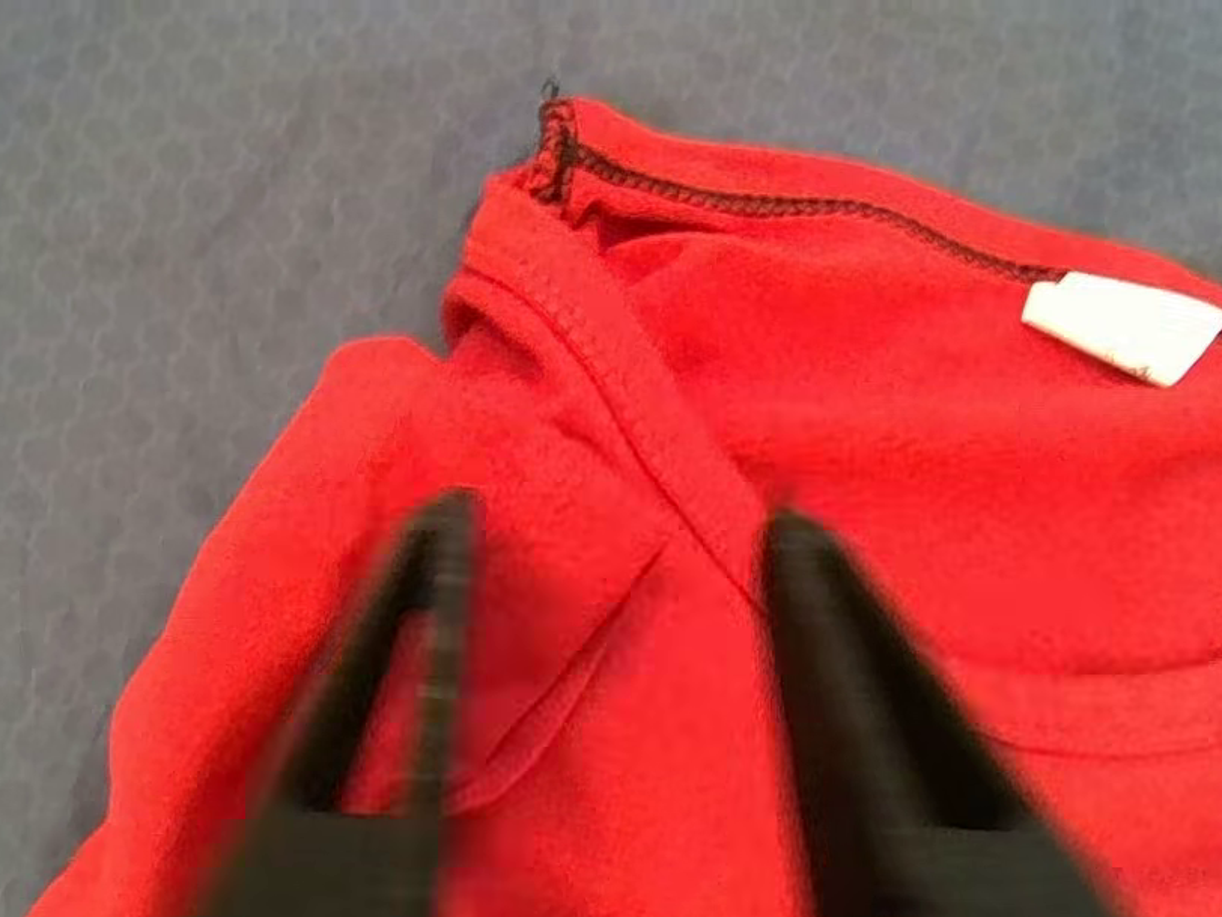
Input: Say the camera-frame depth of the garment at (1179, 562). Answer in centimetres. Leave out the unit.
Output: 16.5
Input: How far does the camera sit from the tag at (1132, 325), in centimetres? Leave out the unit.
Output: 16.5
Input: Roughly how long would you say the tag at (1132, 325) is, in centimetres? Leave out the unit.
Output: 3.0
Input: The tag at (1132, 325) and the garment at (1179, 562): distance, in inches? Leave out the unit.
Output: 1.6
